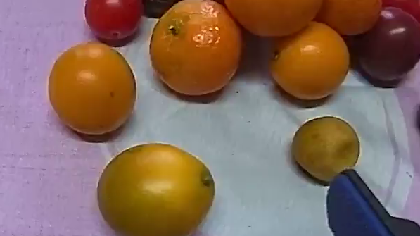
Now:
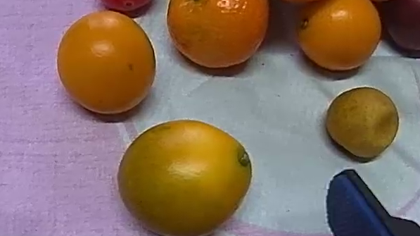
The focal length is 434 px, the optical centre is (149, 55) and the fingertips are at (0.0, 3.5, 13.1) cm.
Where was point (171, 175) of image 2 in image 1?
[140, 191]
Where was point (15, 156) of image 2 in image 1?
[7, 168]
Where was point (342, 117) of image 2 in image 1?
[304, 144]
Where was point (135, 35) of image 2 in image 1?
[117, 65]
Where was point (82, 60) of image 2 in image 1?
[69, 87]
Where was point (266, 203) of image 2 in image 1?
[230, 219]
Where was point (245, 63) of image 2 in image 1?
[220, 92]
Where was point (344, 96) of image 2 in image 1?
[309, 124]
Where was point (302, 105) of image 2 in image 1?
[271, 131]
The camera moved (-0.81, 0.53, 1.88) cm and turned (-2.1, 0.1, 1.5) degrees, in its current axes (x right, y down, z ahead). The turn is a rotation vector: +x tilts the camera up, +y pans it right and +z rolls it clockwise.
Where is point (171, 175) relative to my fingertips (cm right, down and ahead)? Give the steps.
Match in image 1: (140, 191)
Lens distortion: small
Without the rotation = (140, 191) rotated by (2.1, -0.1, -1.5) degrees = (143, 174)
Shift in x = 143 - 171 = -28 px
Pixels from centre = 143 - 149 = -6 px
Depth = (focal length * move right - pixels from centre * move ahead) / shift = (434 * (-0.81) - (-6) * 1.88) / (-28) = (-351.54 - (-11.28)) / (-28) = -340.26 / (-28) = 12.2 cm
Right of the camera = (x - centre x) * depth / focal length = (171 - 149) * 12.2 / 434 = 0.6 cm
Down from the camera = (y - centre y) * depth / focal length = (175 - 55) * 12.2 / 434 = 3.4 cm
From the fingertips = (right, down, depth) - fingertips = (0.6, 3.4, 12.2) - (0.0, 3.5, 13.1) = (0.6, -0.1, -0.9) cm
Between the fingers? yes
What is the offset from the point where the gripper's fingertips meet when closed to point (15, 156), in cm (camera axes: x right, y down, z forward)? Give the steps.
Match in image 1: (7, 168)
Lens distortion: too large to triangulate
Depth by eye: about 15.5 cm
Right of the camera: about -5.1 cm
Down from the camera: about 3.8 cm
From the fingertips = (right, down, depth) - fingertips = (-5.1, 3.8, 15.5) - (0.0, 3.5, 13.1) = (-5.1, 0.3, 2.4) cm
Between the fingers? no
